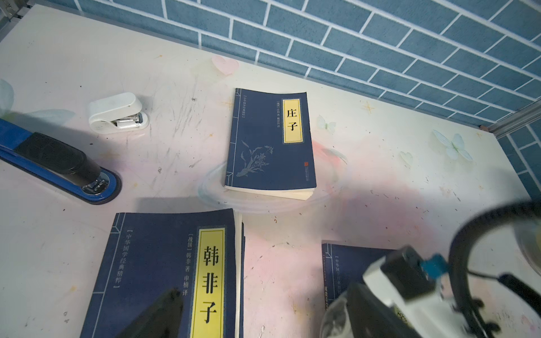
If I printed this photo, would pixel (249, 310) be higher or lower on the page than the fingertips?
lower
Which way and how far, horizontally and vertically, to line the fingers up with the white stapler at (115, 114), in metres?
0.189 m to the left, 0.049 m up
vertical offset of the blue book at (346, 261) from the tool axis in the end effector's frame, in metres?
0.134 m down
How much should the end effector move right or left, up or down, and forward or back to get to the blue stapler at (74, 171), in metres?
0.181 m to the left, 0.014 m up, 0.102 m forward
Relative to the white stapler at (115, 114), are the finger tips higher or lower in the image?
lower
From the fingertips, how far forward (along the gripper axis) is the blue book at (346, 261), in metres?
0.133 m
